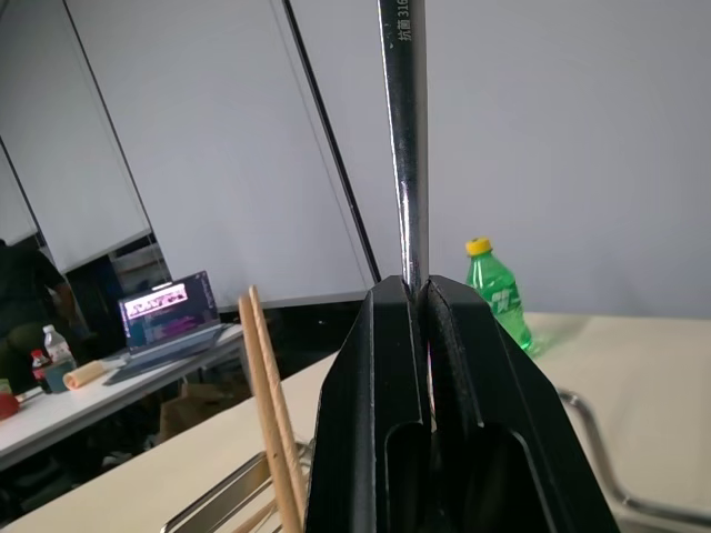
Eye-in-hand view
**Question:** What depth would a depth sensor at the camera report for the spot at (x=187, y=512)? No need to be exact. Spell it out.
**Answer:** twenty centimetres

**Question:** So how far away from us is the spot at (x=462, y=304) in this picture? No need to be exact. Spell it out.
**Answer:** eight centimetres

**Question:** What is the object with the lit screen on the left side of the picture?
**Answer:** An open laptop

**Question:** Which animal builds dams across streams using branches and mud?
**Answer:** The beaver

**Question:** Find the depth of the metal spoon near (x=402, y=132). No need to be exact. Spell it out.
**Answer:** nine centimetres

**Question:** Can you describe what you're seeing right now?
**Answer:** My black gripper is holding a shiny metal utensil over a pale table, with wooden sticks and a green plastic bottle nearby and an open laptop on another table behind.

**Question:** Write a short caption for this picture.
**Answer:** A black robotic gripper grasps a shiny metal utensil above a cream-coloured table.

